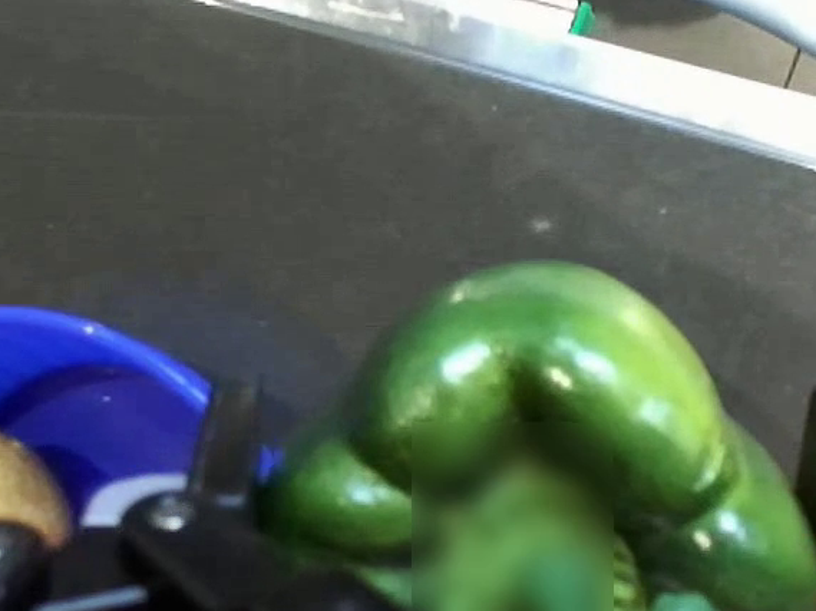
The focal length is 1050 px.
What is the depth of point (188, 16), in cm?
25.0
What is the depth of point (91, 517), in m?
0.273
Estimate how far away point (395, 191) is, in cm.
24.5
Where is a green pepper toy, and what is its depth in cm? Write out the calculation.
Pixel: (531, 475)
Opposite edges: (279, 465), (766, 453)
Apparent size = sqrt((766 - 279)**2 + (465 - 453)**2) = 487 px
Actual size ~ 6.7 cm
Distance = focal length * actual size / apparent size = 1050 * 6.7 / 487 = 14.4 cm
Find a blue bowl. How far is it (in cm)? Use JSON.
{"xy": [27, 370], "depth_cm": 26.9}
